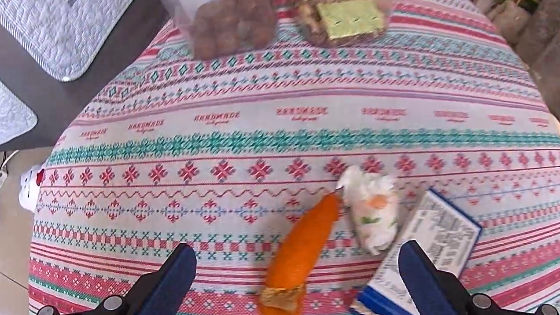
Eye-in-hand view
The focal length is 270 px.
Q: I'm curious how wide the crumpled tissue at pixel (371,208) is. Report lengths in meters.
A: 0.034 m
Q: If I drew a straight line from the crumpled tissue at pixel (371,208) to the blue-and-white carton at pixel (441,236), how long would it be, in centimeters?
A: 5.7 cm
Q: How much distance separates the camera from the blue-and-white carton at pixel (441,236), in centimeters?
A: 16.6 cm
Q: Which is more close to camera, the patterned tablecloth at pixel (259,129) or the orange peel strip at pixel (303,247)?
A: the orange peel strip
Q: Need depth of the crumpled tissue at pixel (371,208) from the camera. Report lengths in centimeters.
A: 16.7 cm
